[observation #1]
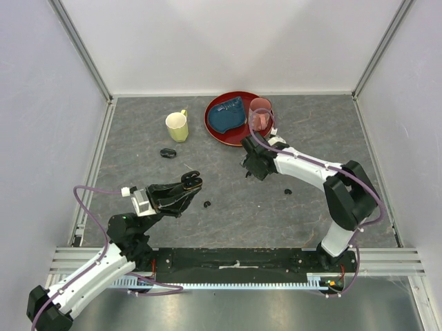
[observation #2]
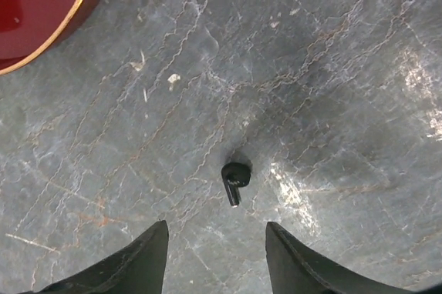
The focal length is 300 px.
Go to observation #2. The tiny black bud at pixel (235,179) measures 0.016 meters across.
